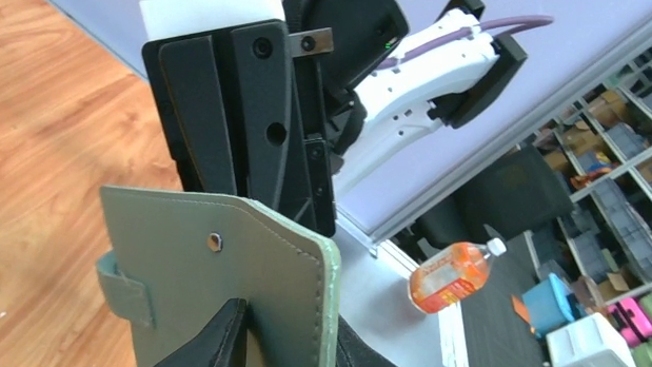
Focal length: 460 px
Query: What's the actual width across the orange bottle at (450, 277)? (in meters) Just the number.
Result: 0.100
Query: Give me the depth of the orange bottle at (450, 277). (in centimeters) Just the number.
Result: 87.2
